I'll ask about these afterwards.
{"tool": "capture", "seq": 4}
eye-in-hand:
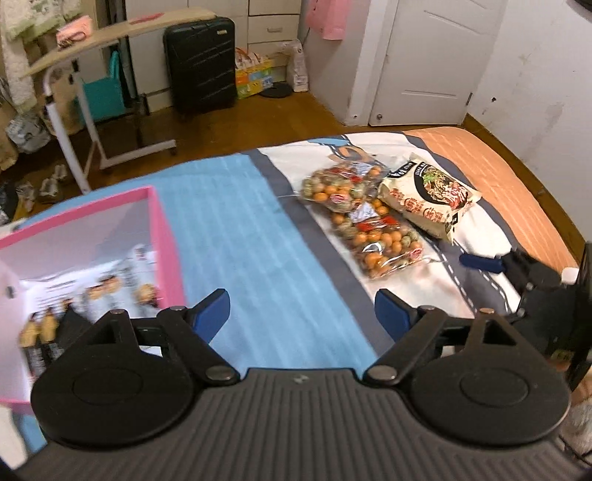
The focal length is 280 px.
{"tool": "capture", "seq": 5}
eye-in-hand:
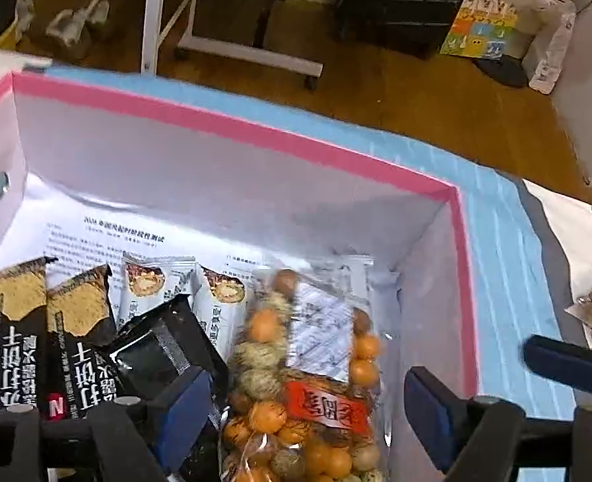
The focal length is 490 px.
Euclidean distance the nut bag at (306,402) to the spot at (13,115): 24 centimetres.
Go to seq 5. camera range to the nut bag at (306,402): 24 centimetres.
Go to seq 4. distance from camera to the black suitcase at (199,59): 110 centimetres.
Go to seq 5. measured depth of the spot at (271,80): 120 centimetres.
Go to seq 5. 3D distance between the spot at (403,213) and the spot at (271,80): 99 centimetres.
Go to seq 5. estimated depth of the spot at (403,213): 30 centimetres.
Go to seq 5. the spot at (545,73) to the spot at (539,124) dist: 25 centimetres.
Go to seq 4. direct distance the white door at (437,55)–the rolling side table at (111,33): 148 centimetres.
